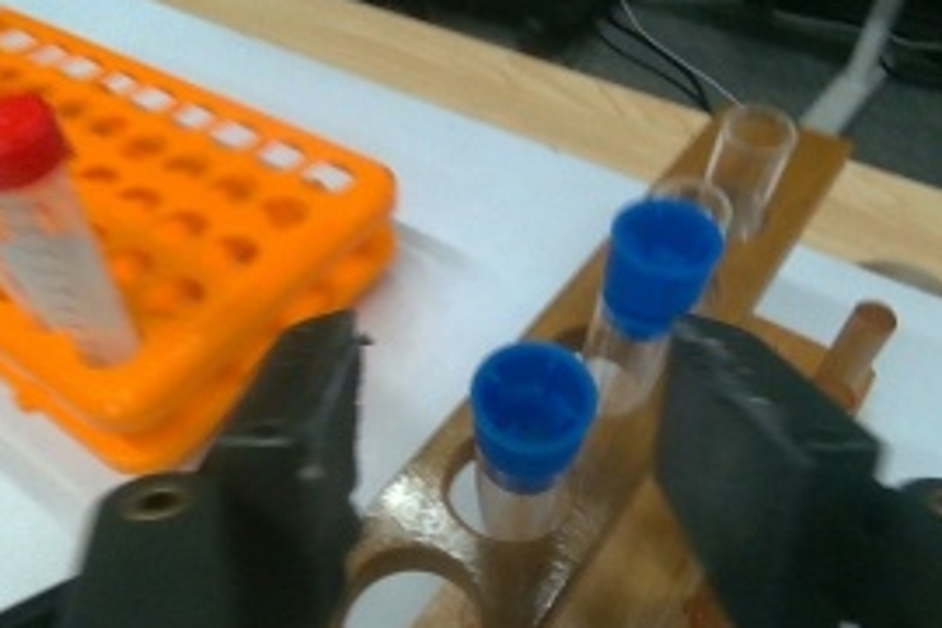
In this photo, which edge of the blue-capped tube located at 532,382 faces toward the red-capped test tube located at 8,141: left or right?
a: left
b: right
a
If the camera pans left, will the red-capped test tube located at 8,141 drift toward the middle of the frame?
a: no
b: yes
b
